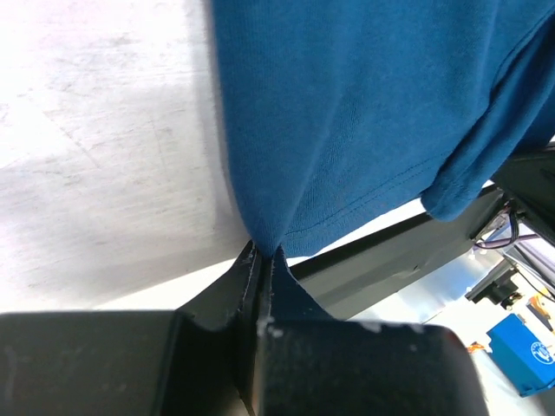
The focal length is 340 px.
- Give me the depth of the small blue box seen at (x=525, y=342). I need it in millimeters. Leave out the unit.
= 2507
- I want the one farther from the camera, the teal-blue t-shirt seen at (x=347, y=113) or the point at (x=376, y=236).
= point at (x=376, y=236)
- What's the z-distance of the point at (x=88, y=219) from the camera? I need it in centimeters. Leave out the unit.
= 9.2
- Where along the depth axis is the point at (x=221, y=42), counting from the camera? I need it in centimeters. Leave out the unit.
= 7.6
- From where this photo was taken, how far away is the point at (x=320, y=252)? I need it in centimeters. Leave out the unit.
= 20.6
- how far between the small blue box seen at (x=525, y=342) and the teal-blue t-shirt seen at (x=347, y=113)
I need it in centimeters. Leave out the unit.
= 317.5
